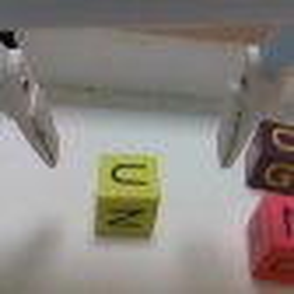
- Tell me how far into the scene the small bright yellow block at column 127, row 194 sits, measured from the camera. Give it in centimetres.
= 20
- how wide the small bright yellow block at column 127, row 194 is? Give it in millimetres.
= 32
